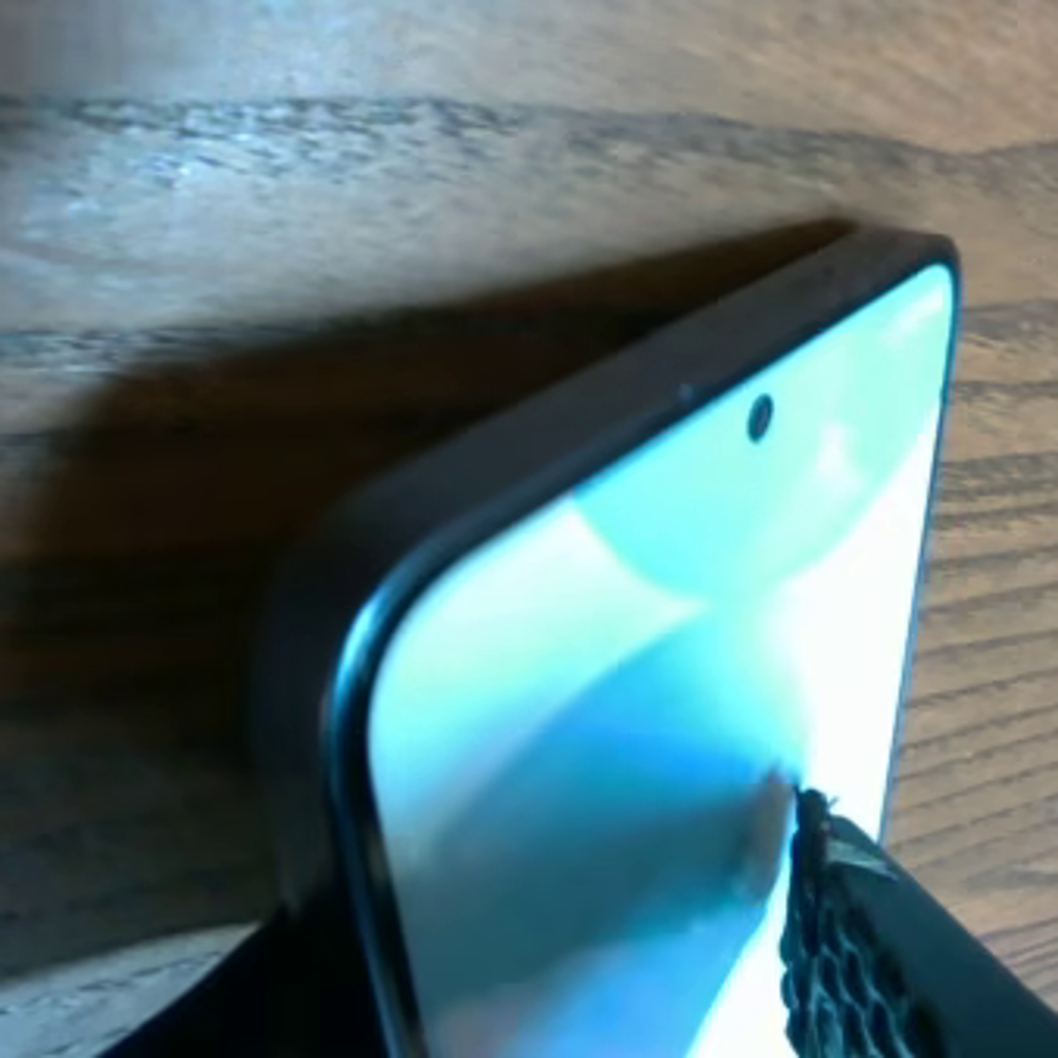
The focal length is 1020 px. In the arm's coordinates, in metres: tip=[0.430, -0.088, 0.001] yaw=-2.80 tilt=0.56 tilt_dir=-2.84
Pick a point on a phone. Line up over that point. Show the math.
Phone: pixel (588, 653)
Going straight down, the gripper lands at: (610, 856)
Gap right in the picture ≈ -0.008 m
Gap up in the picture ≈ 0.034 m
Picture right, in the arm's axes = (cos(yaw), sin(yaw)) = (cos(-2.80), sin(-2.80)) = (-0.942, -0.335)
Picture up, in the arm's axes = (-sin(yaw), cos(yaw)) = (0.335, -0.942)
Move = gap right * picture right + gap up * picture up = -0.008 * (-0.942, -0.335) + 0.034 * (0.335, -0.942) = (0.019, -0.029) m
Goal = tip + move = (0.430, -0.088) + (0.019, -0.029) = (0.449, -0.117) m
Distance to move = sqrt(0.019^2 + (-0.029)^2) = 0.035 m
Lined up to begin with (within 0.02 m)? 0.035 >= 0.02, so no
